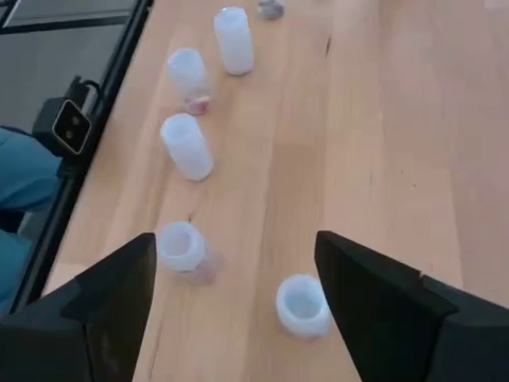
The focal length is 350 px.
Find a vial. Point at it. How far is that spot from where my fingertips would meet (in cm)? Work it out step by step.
Where the fingertips would meet: pixel (242, 249), depth ≈ 10.9 cm
Vial: pixel (187, 72), depth ≈ 31.4 cm
Forward = object depth − fingertip depth = 31.4 − 10.9 = 20.5 cm
Right of the fingertips ≈ -3.0 cm
Down from the fingertips ≈ -12.7 cm
Total distance = √(forward² + right² + down²) = √(20.5² + (-3.0)² + (-12.7)²) = 24.3 cm
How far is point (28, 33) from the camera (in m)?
2.060
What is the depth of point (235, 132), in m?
0.340
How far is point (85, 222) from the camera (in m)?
0.333
